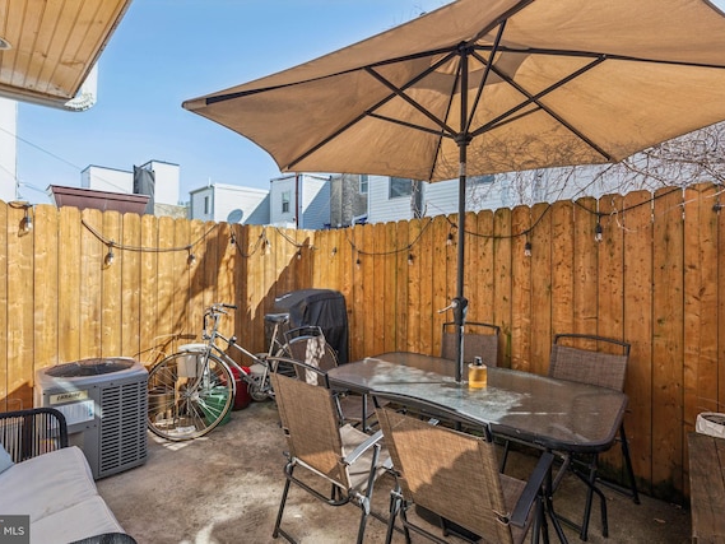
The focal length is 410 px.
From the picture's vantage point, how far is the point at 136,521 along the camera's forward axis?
2361 millimetres

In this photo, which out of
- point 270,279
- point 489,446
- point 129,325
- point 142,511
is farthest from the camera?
point 270,279

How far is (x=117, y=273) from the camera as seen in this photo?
3.71 m

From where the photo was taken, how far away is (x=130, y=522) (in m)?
2.34

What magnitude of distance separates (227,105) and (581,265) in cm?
268

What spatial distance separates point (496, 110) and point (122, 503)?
3.58 meters

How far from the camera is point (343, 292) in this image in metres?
5.06

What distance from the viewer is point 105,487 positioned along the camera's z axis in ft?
8.96

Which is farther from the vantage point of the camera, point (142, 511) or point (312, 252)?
point (312, 252)

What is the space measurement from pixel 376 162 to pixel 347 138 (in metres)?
0.46

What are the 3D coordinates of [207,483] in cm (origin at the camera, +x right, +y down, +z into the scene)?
(-109, 148, 281)

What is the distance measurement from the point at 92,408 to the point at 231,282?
2.01 m

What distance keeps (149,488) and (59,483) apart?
3.30ft

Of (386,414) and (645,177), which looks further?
(645,177)

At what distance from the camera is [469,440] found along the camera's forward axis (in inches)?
57.2

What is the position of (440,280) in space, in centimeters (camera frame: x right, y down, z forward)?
(75, 9, 400)

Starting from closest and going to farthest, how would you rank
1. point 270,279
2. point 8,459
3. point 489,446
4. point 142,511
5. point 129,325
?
point 489,446 → point 8,459 → point 142,511 → point 129,325 → point 270,279

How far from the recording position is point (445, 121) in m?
3.03

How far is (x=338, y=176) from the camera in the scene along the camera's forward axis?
40.3 ft

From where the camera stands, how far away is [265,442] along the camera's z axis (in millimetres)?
3492

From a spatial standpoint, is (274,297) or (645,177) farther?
(274,297)

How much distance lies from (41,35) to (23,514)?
2633 mm

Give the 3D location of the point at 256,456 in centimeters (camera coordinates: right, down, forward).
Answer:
(-85, 148, 324)
